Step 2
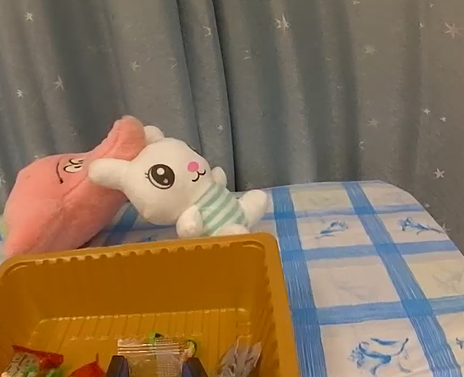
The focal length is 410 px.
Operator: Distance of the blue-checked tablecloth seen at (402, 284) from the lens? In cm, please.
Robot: 38.5 cm
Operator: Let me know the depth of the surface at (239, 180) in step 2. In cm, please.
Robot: 70.3 cm
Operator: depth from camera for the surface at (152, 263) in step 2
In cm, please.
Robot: 35.5 cm
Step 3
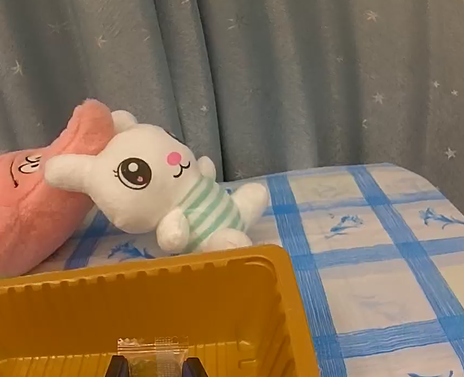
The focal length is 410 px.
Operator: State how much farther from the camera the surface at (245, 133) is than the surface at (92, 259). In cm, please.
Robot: 16.5 cm
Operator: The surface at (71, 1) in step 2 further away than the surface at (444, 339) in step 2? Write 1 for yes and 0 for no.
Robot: 1
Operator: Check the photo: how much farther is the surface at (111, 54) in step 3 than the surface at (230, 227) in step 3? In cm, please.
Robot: 13.8 cm
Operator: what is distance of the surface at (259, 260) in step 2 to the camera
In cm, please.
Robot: 34.5 cm
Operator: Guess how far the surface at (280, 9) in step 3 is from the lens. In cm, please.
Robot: 47.5 cm
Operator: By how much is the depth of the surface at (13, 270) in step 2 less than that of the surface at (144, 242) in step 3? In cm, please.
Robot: 8.8 cm
